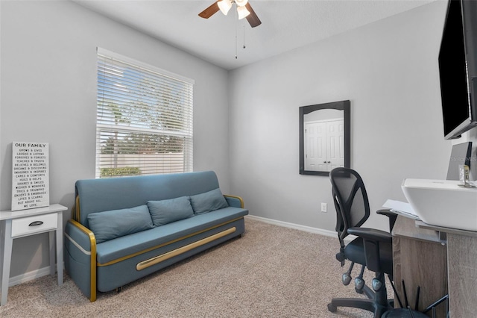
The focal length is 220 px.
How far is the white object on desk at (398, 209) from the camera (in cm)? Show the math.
Endpoints: (382, 206), (419, 218)
Physical size ~ 21.2 cm
Size in the image = sqrt((419 - 382)**2 + (218 - 206)**2) = 39 px
Depth = focal length * physical size / size in the image = 220 * 21.2 / 39 = 119.6 cm
